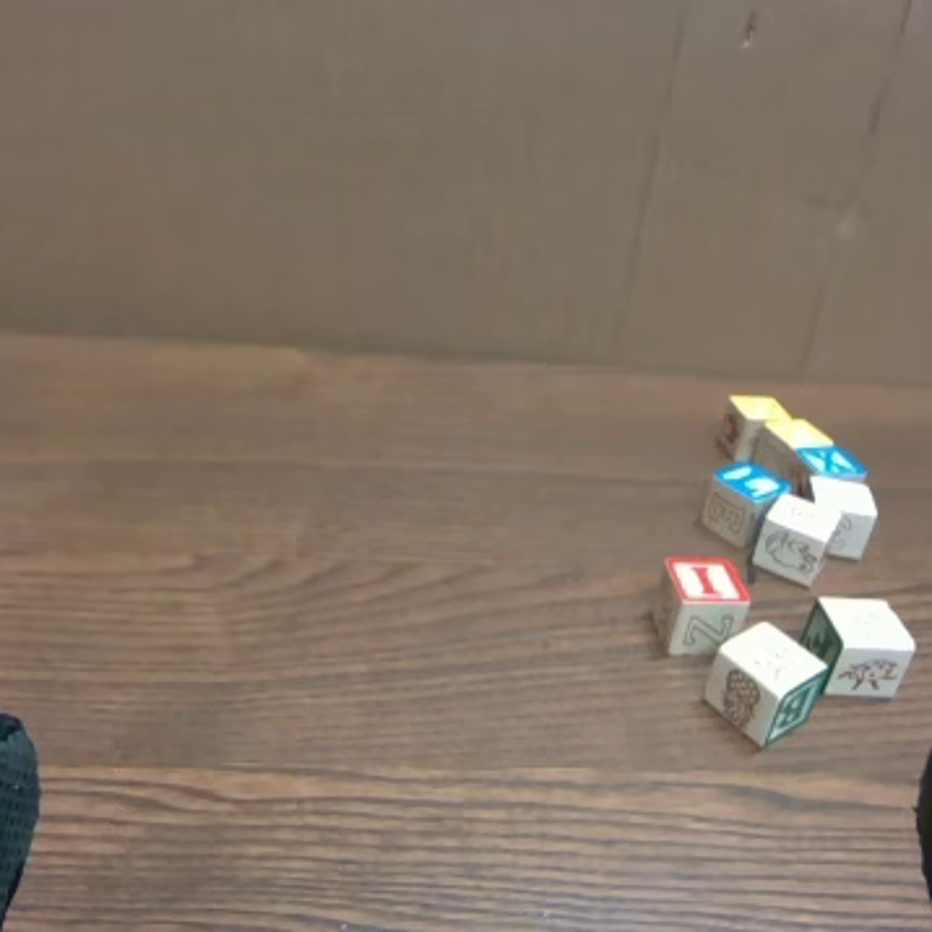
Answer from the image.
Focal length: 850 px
| the red-and-white block seen at (x=704, y=605) distance along gripper axis | 217 millimetres |
| TCP lateral offset to the small cube seen at (x=766, y=675) | right by 112 millimetres |
| fingertips → the pale block seen at (x=790, y=553) | 352 millimetres |
| the small cube seen at (x=766, y=675) forward distance from tips along the tool axis | 177 millimetres |
